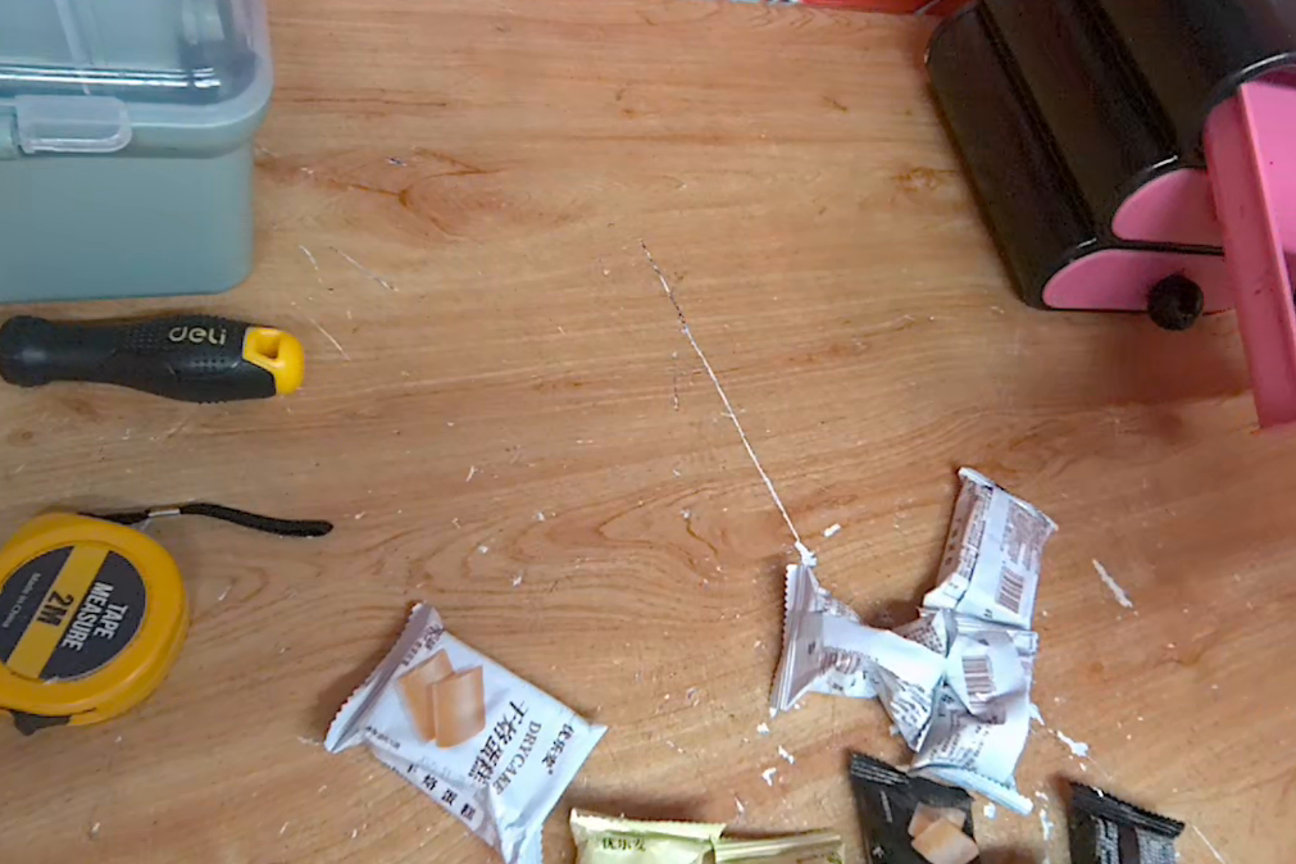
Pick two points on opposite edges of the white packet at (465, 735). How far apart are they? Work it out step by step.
Real size: about 7.6 cm
Edge pixels: (371, 673), (559, 797)
Size in pixels = sqrt((559 - 371)^2 + (797 - 673)^2) = 225 px
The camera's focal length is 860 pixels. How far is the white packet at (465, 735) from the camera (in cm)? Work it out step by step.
Depth = focal length * real size / size in pixels = 860 * 7.6 / 225 = 29.0 cm
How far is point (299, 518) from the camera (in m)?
0.325
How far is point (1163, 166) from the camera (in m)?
0.438
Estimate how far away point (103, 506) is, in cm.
30.5
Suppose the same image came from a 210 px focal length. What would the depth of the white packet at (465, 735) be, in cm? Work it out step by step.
Depth = focal length * real size / size in pixels = 210 * 7.6 / 225 = 7.1 cm
